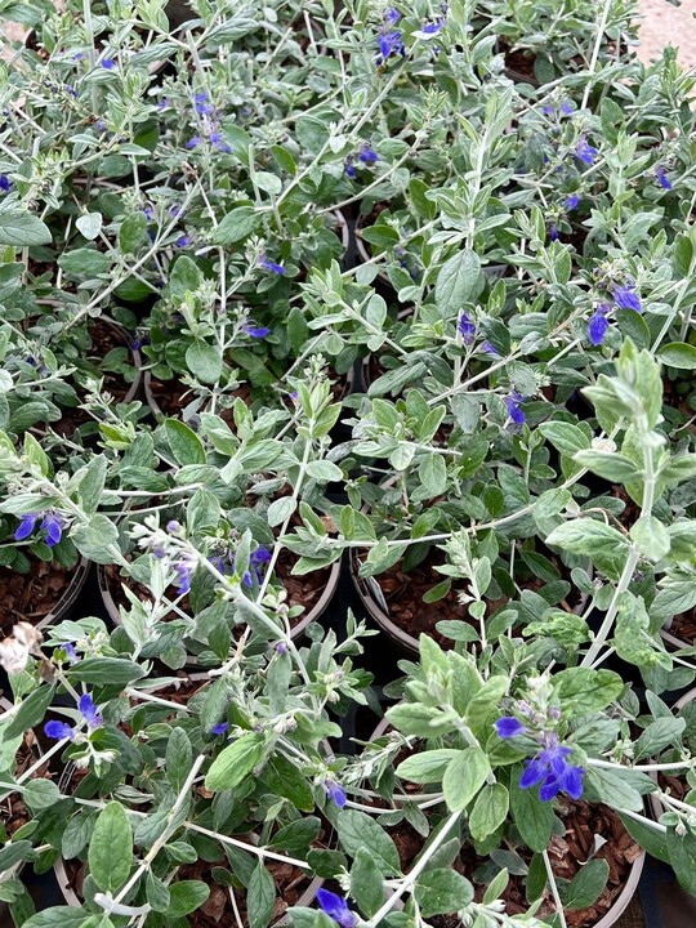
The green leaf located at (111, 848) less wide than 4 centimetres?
Yes
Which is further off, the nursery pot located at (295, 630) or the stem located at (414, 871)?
nursery pot
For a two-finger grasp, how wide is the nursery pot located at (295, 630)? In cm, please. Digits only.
16.1
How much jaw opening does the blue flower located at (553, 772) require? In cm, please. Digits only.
2.7
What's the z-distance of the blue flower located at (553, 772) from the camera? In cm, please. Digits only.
60.3
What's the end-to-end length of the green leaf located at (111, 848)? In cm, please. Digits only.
4.4
